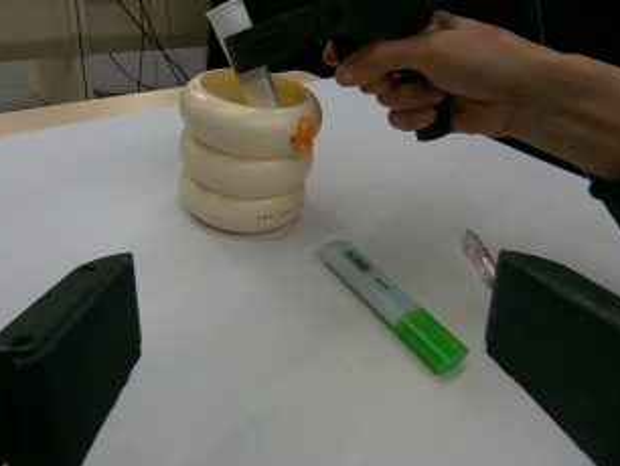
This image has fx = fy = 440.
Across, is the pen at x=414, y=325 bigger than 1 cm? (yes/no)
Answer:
yes
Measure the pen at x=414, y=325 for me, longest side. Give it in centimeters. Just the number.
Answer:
11.6
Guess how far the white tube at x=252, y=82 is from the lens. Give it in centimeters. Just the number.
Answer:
29.4
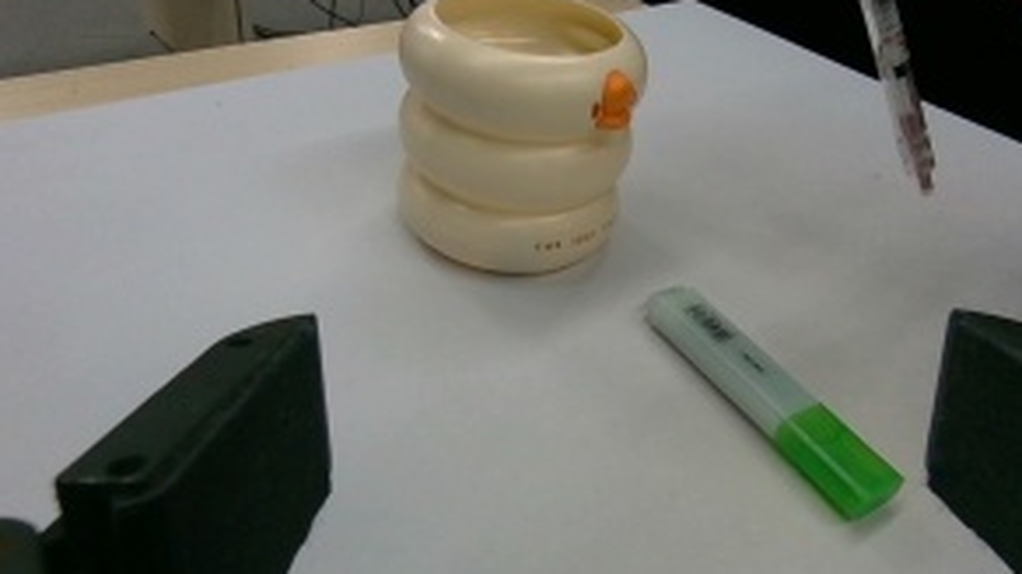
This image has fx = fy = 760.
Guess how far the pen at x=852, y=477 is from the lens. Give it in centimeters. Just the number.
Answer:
25.5
